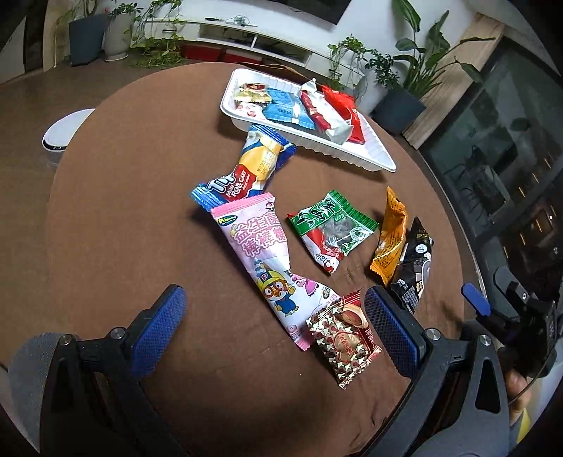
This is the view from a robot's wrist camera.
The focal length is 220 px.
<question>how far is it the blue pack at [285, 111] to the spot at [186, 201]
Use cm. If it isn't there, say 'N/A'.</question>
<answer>Roughly 22.5 centimeters.</answer>
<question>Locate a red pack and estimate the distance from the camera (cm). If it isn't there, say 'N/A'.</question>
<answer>[347, 105], 35.8 centimeters</answer>
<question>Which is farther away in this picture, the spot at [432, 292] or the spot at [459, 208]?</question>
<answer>The spot at [459, 208].</answer>
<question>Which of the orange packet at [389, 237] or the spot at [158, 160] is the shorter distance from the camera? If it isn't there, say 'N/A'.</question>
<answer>The spot at [158, 160].</answer>
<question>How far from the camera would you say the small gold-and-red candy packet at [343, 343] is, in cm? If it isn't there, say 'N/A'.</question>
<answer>Roughly 14.9 centimeters.</answer>
